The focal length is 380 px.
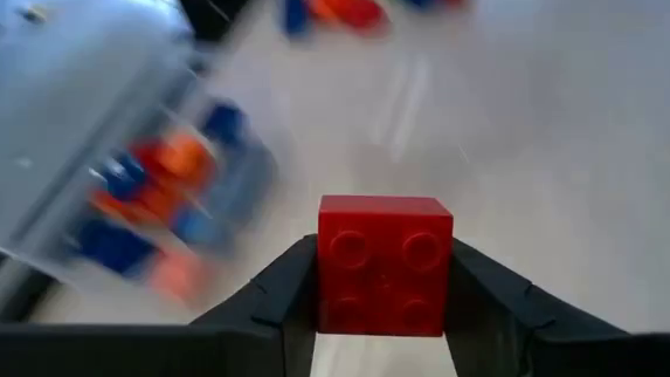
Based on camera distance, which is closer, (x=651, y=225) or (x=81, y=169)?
(x=651, y=225)

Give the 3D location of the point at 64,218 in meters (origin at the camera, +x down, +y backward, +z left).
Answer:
(0.024, -0.305, 0.221)

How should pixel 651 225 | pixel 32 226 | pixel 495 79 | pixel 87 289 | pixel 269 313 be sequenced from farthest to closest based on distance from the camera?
pixel 495 79 → pixel 87 289 → pixel 32 226 → pixel 651 225 → pixel 269 313

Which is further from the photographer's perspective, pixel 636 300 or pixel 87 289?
pixel 87 289

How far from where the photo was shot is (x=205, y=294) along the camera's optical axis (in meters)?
0.283

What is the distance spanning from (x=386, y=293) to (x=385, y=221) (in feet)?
0.057

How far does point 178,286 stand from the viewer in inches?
10.20

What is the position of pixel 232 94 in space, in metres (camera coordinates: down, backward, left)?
(-0.098, -0.395, 0.108)

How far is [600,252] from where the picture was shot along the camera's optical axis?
0.822 ft

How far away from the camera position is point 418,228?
0.086m

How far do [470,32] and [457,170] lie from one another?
168mm

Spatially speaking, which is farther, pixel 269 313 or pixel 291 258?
pixel 291 258

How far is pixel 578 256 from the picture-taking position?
0.826 ft

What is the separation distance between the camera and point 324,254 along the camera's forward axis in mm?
88

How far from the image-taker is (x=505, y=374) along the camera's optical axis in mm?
65

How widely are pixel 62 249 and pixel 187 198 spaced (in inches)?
4.36

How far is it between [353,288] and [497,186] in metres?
0.234

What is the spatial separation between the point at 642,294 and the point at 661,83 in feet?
0.612

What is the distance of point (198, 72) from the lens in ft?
1.337

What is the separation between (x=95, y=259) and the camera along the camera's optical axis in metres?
0.284

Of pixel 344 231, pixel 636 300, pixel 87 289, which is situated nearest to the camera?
pixel 344 231

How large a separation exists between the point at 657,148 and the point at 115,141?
1.456 feet

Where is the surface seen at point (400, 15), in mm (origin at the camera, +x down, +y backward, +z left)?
(-188, -414, -71)
